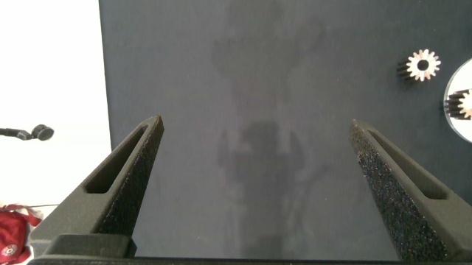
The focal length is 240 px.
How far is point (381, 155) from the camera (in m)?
0.10
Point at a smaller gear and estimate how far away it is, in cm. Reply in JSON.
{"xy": [458, 106], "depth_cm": 31.6}
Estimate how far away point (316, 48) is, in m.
0.36
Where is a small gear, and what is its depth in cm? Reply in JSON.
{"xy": [417, 68], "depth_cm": 32.2}
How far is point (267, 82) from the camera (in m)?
0.37
